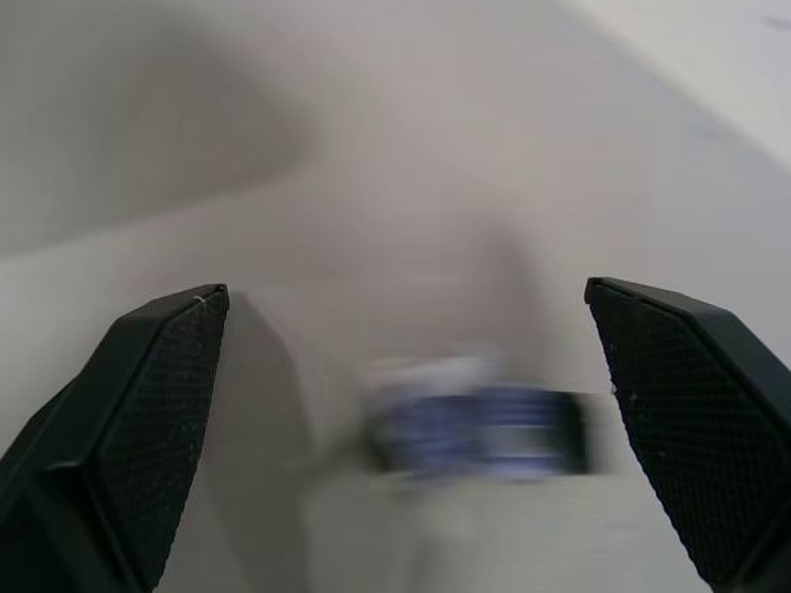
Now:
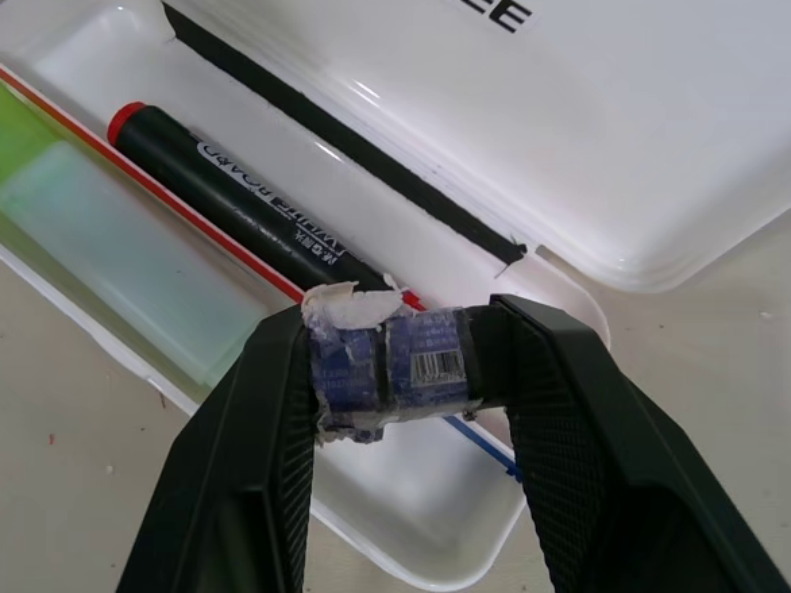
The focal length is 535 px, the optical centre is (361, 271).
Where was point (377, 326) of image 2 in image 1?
moved
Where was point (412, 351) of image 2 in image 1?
moved
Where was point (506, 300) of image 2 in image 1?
on the gripper
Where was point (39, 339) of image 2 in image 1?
out of view
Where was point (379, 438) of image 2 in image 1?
moved
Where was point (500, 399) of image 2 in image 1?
on the gripper
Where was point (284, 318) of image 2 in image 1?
on the gripper
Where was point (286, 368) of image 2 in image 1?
on the gripper
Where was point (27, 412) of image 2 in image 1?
out of view
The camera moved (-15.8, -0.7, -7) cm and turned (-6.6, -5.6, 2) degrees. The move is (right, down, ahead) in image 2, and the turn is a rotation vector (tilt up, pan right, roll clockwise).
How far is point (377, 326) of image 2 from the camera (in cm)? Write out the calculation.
Same point in image 1: it moved, so can't triangulate
Depth by eye ≈ 8.7 cm
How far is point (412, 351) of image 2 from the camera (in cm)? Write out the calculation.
Same point in image 1: it moved, so can't triangulate
Depth by eye ≈ 8.5 cm
